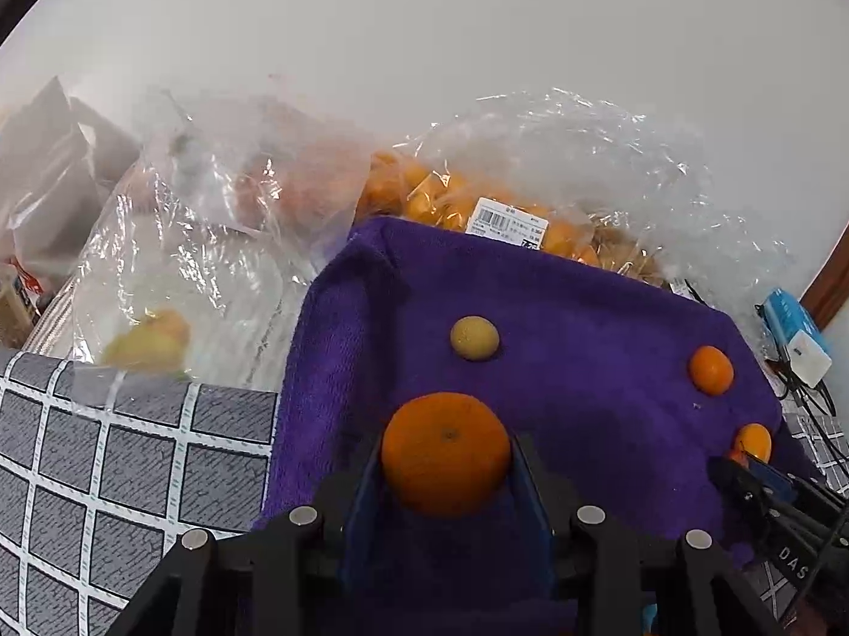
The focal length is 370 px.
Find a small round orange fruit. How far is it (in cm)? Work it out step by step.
Position in the image: (446, 452)
Endpoints: (381, 454), (510, 454)
Apparent span = 510 − 381 = 129 px
True span ≈ 3.8 cm
Distance from the camera = focal length × true span / apparent span = 370 × 3.8 / 129 = 10.9 cm
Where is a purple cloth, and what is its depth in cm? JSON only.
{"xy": [588, 373], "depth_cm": 21.9}
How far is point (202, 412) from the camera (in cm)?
13.4
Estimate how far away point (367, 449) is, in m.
0.11
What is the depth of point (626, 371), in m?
0.23
